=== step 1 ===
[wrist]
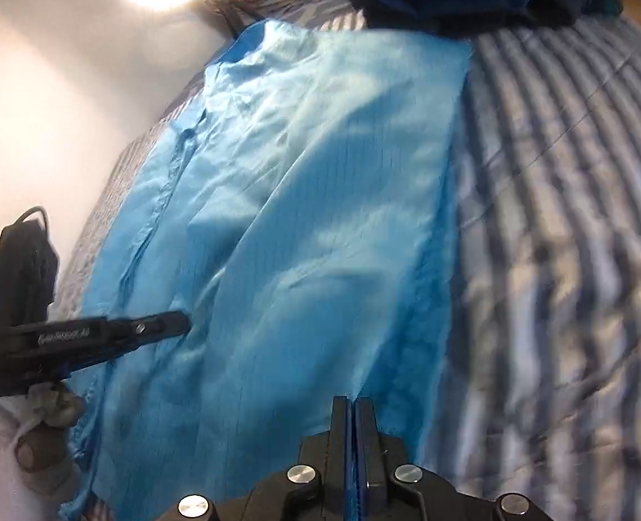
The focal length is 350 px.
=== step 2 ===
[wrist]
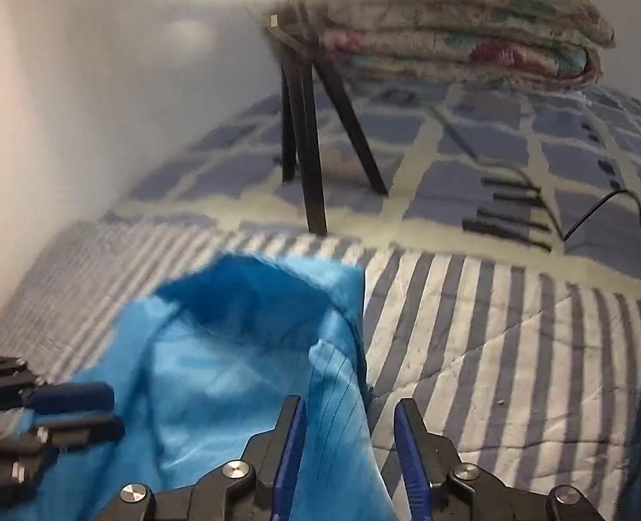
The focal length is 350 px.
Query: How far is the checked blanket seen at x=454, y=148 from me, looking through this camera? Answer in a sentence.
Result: The depth is 38.7 cm.
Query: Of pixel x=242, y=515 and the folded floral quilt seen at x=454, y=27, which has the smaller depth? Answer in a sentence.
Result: The closer one is pixel x=242, y=515.
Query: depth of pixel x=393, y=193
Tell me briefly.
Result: Depth: 32.1 cm.
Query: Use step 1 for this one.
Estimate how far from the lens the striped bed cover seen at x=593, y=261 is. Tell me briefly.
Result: 11.8 cm, roughly.
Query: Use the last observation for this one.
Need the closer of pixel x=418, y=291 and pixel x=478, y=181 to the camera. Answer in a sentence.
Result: That would be pixel x=418, y=291.
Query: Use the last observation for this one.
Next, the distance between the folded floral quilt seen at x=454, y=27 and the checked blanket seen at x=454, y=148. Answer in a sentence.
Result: I'd say 49.2 cm.
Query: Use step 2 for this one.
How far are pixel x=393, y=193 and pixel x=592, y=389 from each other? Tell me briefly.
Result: approx 23.9 cm
